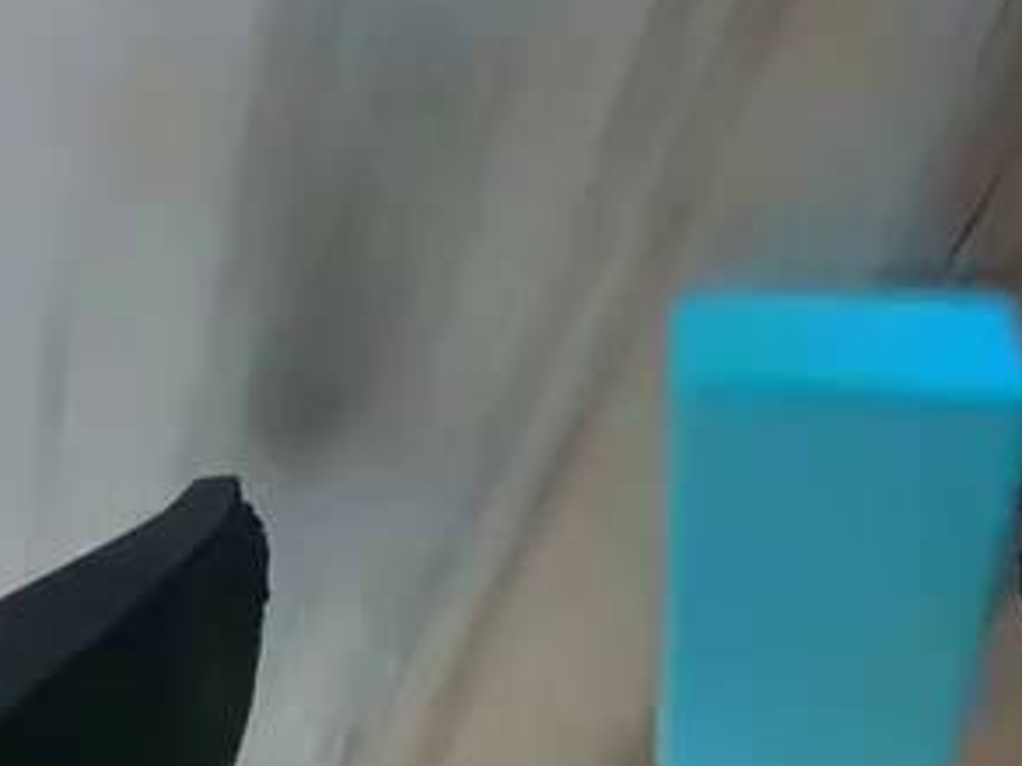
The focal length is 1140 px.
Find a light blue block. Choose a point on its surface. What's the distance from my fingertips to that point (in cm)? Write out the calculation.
Where the fingertips would meet: at (643, 535), depth ≈ 11.0 cm
Light blue block: at (841, 561), depth ≈ 9.7 cm
Forward = object depth − fingertip depth = 9.7 − 11.0 = -1.3 cm
Right of the fingertips ≈ 1.6 cm
Down from the fingertips ≈ 0.0 cm
Distance = √(forward² + right² + down²) = √((-1.3)² + 1.6² + 0.0²) = 2.1 cm
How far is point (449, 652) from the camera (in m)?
0.131
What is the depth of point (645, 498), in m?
0.115
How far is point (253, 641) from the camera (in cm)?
9.9
